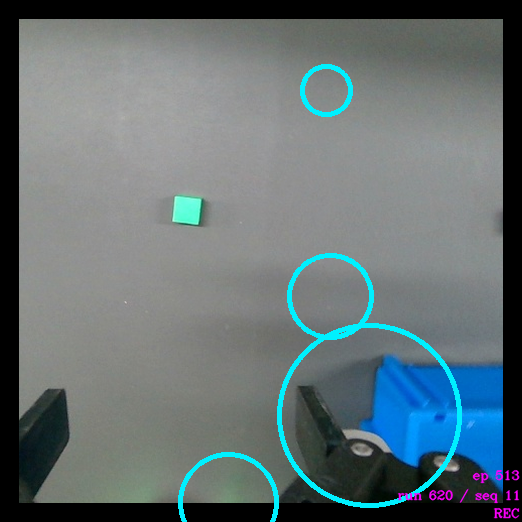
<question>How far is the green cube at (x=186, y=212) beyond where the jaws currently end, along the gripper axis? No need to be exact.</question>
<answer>38 cm.</answer>
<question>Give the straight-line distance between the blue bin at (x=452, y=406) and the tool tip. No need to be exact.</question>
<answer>45 cm.</answer>
